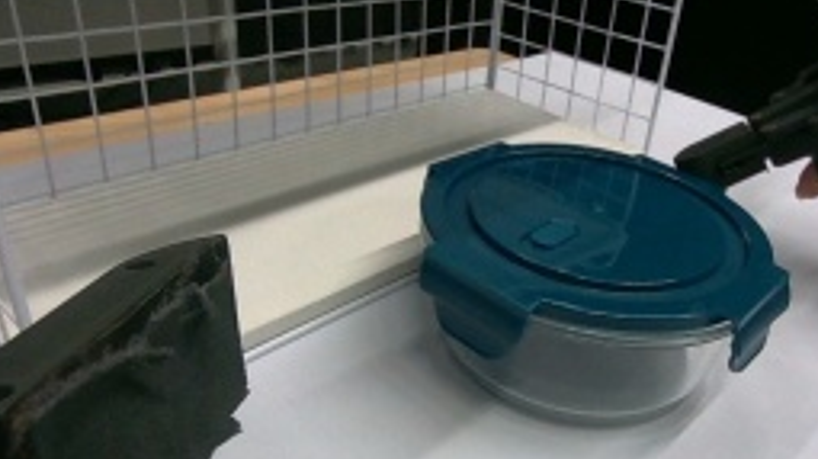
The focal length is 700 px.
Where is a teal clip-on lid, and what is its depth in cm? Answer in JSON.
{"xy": [591, 242], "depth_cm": 27.1}
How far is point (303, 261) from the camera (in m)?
0.331
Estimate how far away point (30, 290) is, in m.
0.284
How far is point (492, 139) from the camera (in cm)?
49.0
